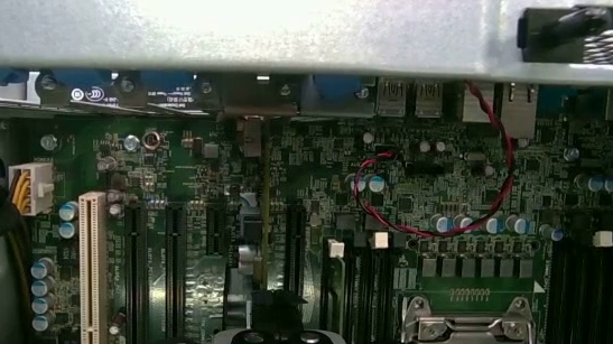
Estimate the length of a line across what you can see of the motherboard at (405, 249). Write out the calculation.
Physical span ≈ 28.1 cm
Edges: (47, 268), (605, 239)
Span in pixels = √((605 − 47)² + (268 − 239)²) = 559 px
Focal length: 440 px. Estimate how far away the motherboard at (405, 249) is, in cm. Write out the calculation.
Depth = focal length × physical span ÷ span in pixels = 440 × 28.1 ÷ 559 = 22.1 cm
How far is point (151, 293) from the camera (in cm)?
22.9
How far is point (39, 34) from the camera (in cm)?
7.2
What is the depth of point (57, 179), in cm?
22.3
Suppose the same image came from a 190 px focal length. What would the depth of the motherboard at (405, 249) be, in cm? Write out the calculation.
Depth = focal length × physical span ÷ span in pixels = 190 × 28.1 ÷ 559 = 9.6 cm
